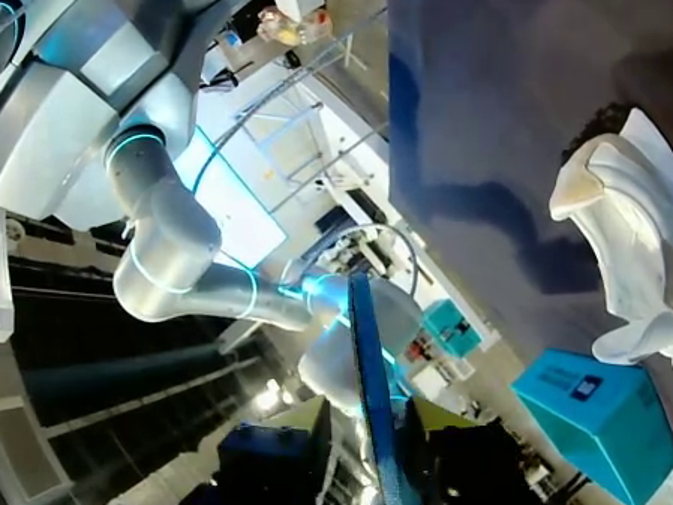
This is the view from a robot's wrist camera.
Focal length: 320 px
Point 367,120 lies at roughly 2.80 m from the camera.
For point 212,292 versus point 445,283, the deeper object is point 445,283.
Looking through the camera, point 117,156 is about 0.43 m away.
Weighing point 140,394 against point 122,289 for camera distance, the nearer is point 122,289.
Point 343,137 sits 3.22 m from the camera.
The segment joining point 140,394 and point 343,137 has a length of 5.39 m.
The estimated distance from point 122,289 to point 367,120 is 2.81 m.
